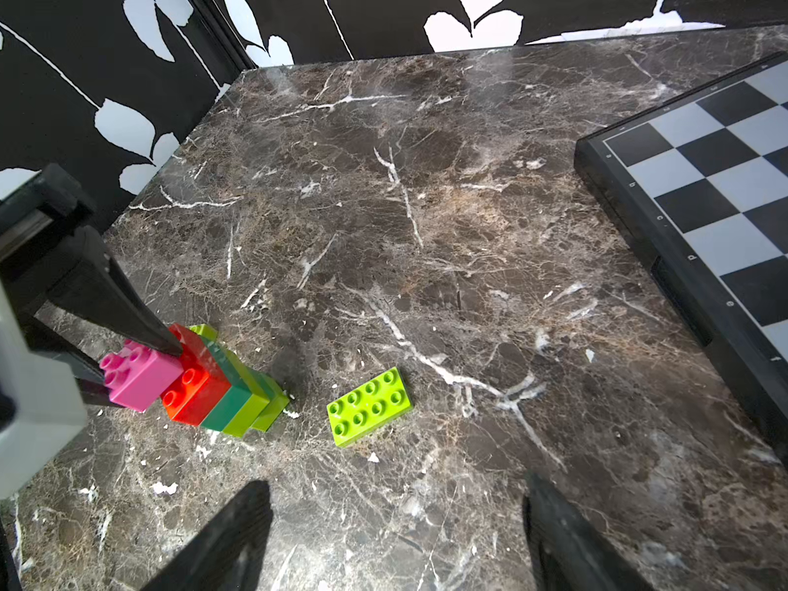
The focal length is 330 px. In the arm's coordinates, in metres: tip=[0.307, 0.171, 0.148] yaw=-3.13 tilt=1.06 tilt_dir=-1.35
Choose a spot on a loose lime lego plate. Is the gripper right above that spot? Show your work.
Loose lime lego plate: at (370, 406)
Spot straight below the gripper: (471, 512)
Offset right in the picture ~ -0.067 m
Offset up in the picture ~ 0.064 m
Picture right, in the arm's axes = (cos(yaw), sin(yaw)) = (cos(-3.13), sin(-3.13)) = (-1.000, -0.012)
Picture up, in the arm's axes = (-sin(yaw), cos(yaw)) = (0.012, -1.000)
Move = offset right * picture right + offset up * picture up = -0.067 * (-1.000, -0.012) + 0.064 * (0.012, -1.000) = (0.068, -0.063) m
Goal = tip + move = (0.307, 0.171) + (0.068, -0.063) = (0.375, 0.108) m
Distance to move = sqrt(0.068**2 + (-0.063)**2) = 0.093 m
Lined up (within 0.02 m)? 0.093 >= 0.02, so no
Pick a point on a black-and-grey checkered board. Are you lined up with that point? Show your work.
Black-and-grey checkered board: at (770, 205)
Spot straight below the gripper: (471, 512)
Offset right in the picture ~ 0.198 m
Offset up in the picture ~ 0.145 m
Picture right, in the arm's axes = (cos(yaw), sin(yaw)) = (cos(-3.13), sin(-3.13)) = (-1.000, -0.012)
Picture up, in the arm's axes = (-sin(yaw), cos(yaw)) = (0.012, -1.000)
Move = offset right * picture right + offset up * picture up = 0.198 * (-1.000, -0.012) + 0.145 * (0.012, -1.000) = (-0.196, -0.147) m
Goal = tip + move = (0.307, 0.171) + (-0.196, -0.147) = (0.111, 0.024) m
Distance to move = sqrt((-0.196)**2 + (-0.147)**2) = 0.245 m
Lined up (within 0.02 m)? 0.245 >= 0.02, so no
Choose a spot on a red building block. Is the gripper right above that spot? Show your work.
Red building block: at (212, 394)
Spot straight below the gripper: (471, 512)
Offset right in the picture ~ -0.143 m
Offset up in the picture ~ 0.057 m
Picture right, in the arm's axes = (cos(yaw), sin(yaw)) = (cos(-3.13), sin(-3.13)) = (-1.000, -0.012)
Picture up, in the arm's axes = (-sin(yaw), cos(yaw)) = (0.012, -1.000)
Move = offset right * picture right + offset up * picture up = -0.143 * (-1.000, -0.012) + 0.057 * (0.012, -1.000) = (0.144, -0.055) m
Goal = tip + move = (0.307, 0.171) + (0.144, -0.055) = (0.451, 0.116) m
Distance to move = sqrt(0.144**2 + (-0.055)**2) = 0.154 m
Lined up (within 0.02 m)? 0.154 >= 0.02, so no
